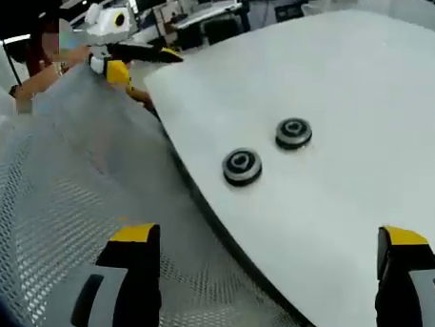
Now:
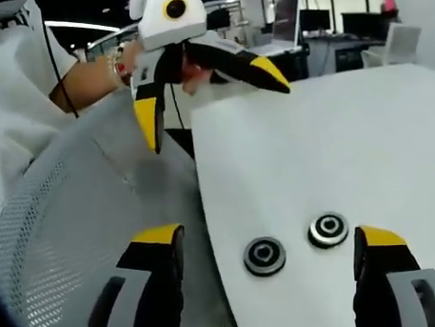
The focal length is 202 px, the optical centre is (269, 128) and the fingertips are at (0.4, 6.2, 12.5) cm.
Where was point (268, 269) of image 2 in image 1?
[248, 174]
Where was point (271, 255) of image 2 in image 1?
[248, 161]
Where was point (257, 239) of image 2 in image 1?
[232, 152]
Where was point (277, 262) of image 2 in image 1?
[254, 166]
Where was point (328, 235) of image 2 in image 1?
[294, 135]
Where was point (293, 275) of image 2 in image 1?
[271, 180]
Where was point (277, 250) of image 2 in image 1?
[252, 156]
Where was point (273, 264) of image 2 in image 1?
[251, 169]
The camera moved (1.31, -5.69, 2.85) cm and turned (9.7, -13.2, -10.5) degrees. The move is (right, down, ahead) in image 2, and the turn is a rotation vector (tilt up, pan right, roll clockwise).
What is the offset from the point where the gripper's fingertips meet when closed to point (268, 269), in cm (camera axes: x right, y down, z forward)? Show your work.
Same point in image 1: (248, 174)
Lens distortion: too large to triangulate
Depth ≈ 15.7 cm
Right of the camera ≈ 0.0 cm
Down from the camera ≈ 13.2 cm
Offset = (right, down, depth) − fingertips = (0.0, 13.2, 15.7) − (0.4, 6.2, 12.5) = (-0.4, 7.0, 3.2) cm
Is that point where the fingertips would close? no
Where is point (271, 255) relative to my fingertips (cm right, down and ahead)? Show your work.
Same point in image 1: (248, 161)
Lens distortion: too large to triangulate
Depth ≈ 16.9 cm
Right of the camera ≈ 0.3 cm
Down from the camera ≈ 12.3 cm
Offset = (right, down, depth) − fingertips = (0.3, 12.3, 16.9) − (0.4, 6.2, 12.5) = (-0.1, 6.1, 4.4) cm
Is that point where the fingertips would close? no
